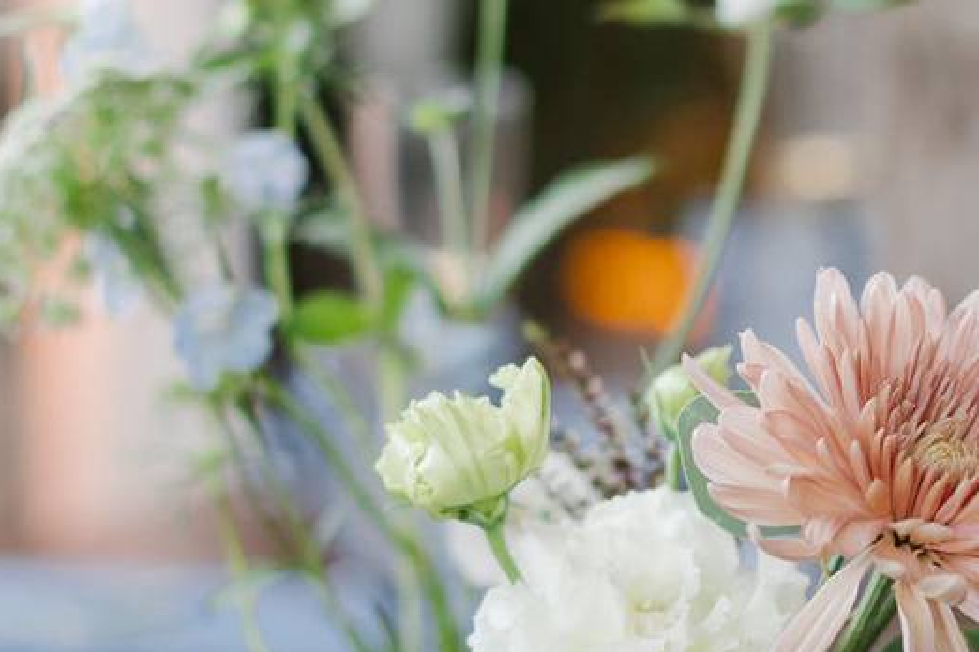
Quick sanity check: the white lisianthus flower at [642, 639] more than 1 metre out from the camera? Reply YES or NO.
NO

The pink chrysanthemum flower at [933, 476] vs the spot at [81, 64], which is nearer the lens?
the pink chrysanthemum flower at [933, 476]

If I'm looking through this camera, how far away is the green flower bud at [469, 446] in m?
0.605 metres

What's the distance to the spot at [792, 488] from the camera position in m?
0.579 metres

